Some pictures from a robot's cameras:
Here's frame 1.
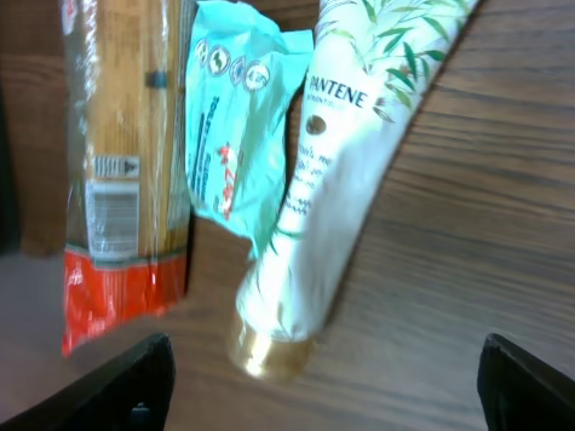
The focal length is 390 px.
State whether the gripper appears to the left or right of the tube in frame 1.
left
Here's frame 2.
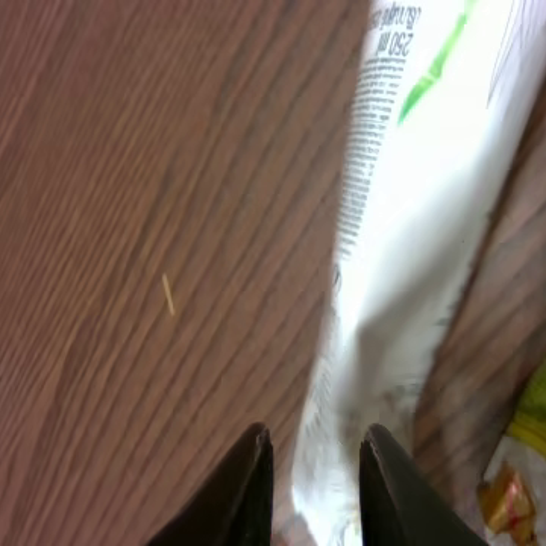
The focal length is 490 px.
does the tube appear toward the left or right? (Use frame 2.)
right
